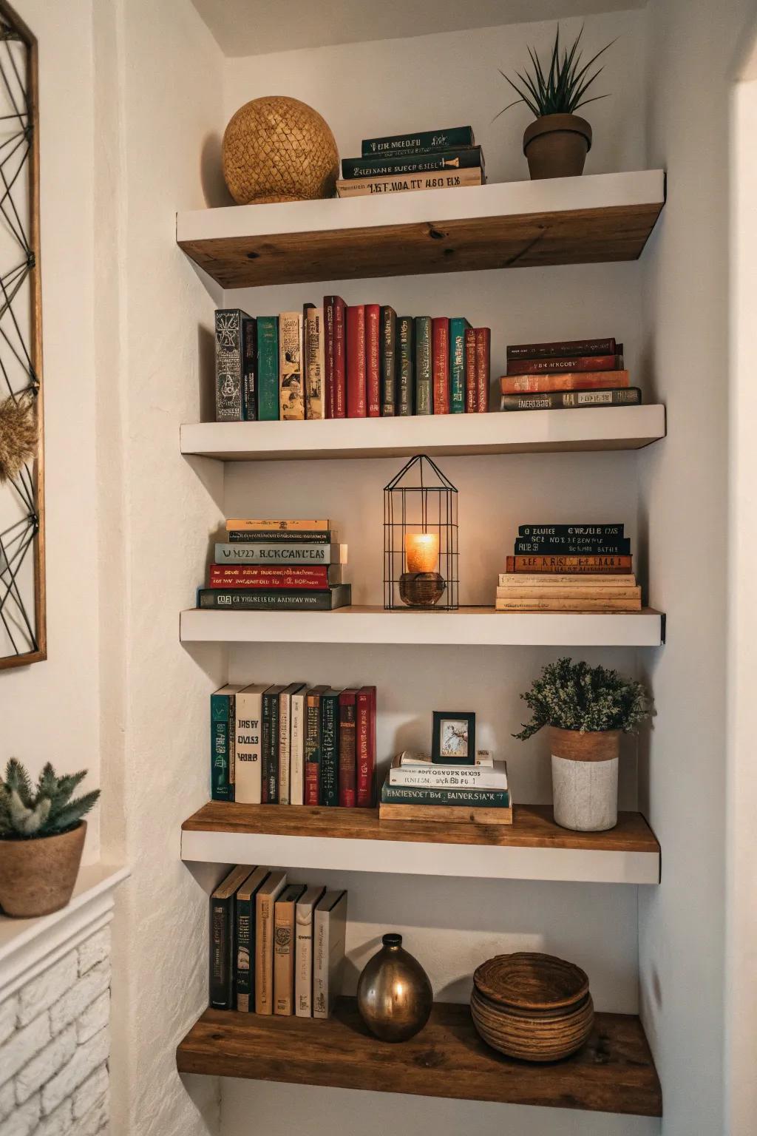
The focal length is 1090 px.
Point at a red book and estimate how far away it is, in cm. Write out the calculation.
Pixel: (564, 381)
Opposite edges: (500, 384), (627, 379)
Size in pixels = sqrt((627 - 500)^2 + (384 - 379)^2) = 127 px
Real size: about 21.2 cm
Distance from the camera = focal length * real size / size in pixels = 1090 * 21.2 / 127 = 182.0 cm
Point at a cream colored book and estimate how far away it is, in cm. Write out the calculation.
Pixel: (266, 940)
Opposite edges: (261, 1012), (273, 871)
Size in pixels = sqrt((273 - 261)^2 + (1012 - 871)^2) = 142 px
Real size: about 25.2 cm
Distance from the camera = focal length * real size / size in pixels = 1090 * 25.2 / 142 = 193.4 cm
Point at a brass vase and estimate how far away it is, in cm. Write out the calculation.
Pixel: (394, 993)
Opposite edges: (390, 932), (398, 1040)
Size in pixels = sqrt((398 - 390)^2 + (1040 - 932)^2) = 108 px
Real size: about 18.3 cm
Distance from the camera = focal length * real size / size in pixels = 1090 * 18.3 / 108 = 184.7 cm
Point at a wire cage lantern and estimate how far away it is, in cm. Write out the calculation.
Pixel: (420, 538)
Opposite edges: (420, 455), (420, 606)
Size in pixels = 606 - 455 = 151 px
Real size: about 28.2 cm
Distance from the camera = focal length * real size / size in pixels = 1090 * 28.2 / 151 = 203.6 cm
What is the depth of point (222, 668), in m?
2.096
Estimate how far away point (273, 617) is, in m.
1.873
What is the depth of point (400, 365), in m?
1.879
